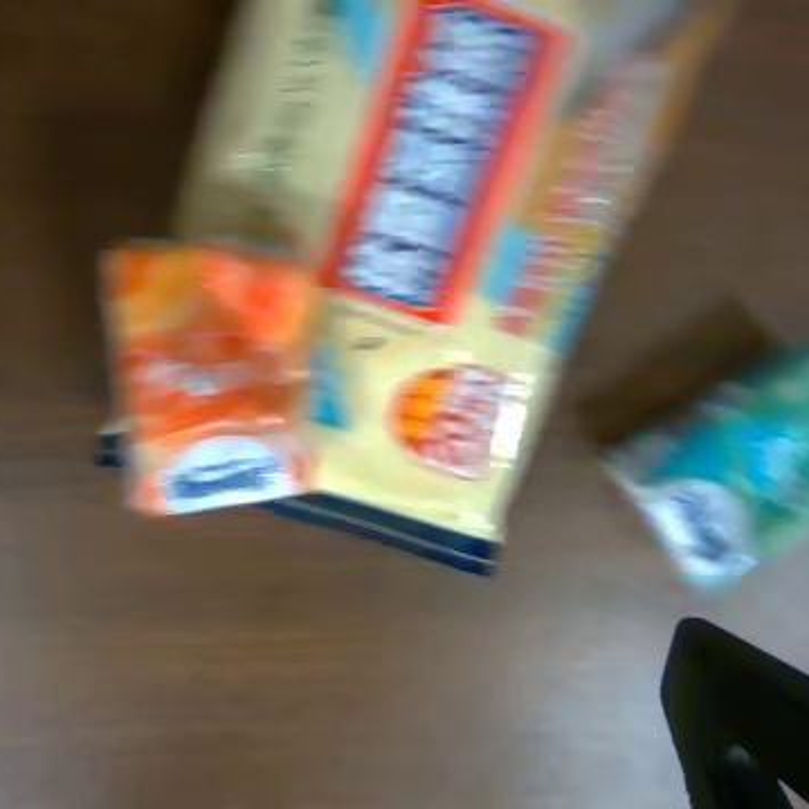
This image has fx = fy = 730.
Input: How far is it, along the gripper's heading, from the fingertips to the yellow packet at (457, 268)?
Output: Something like 13.7 centimeters.
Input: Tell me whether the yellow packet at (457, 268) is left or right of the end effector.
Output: The yellow packet at (457, 268)? right.
